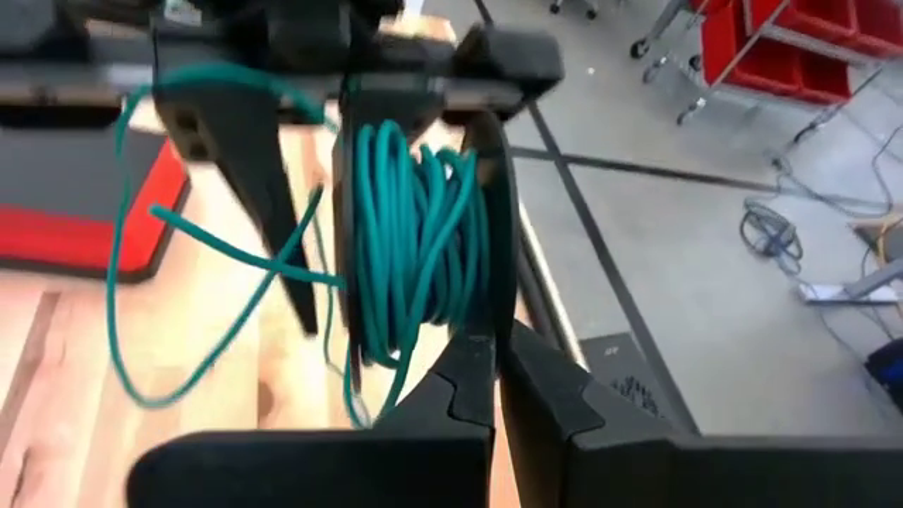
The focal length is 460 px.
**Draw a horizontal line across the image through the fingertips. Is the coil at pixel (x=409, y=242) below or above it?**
above

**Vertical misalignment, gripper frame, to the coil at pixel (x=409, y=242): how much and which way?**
20 mm up

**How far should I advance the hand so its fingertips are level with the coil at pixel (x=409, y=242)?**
9 mm

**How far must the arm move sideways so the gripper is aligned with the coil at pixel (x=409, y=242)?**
21 mm to the left

